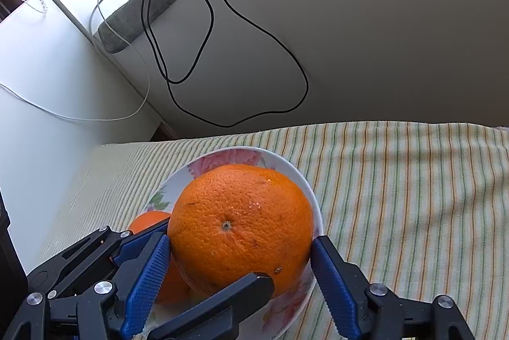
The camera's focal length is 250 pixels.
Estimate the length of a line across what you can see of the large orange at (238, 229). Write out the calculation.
True size ~ 6.7 cm
Edge pixels: (168, 228), (312, 231)
Apparent size = sqrt((312 - 168)**2 + (231 - 228)**2) = 144 px
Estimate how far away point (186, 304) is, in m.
0.179
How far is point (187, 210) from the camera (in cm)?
11.1
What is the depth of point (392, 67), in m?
0.312
